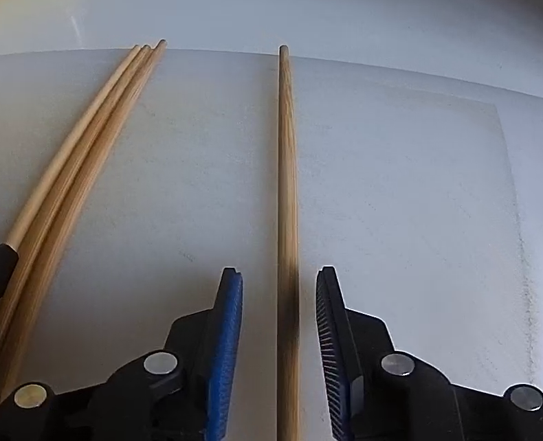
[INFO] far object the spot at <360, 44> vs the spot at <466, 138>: the spot at <360, 44>
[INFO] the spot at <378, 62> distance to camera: 20.7 centimetres
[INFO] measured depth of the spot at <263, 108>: 17.7 centimetres
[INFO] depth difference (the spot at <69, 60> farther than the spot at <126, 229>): 6.2 centimetres
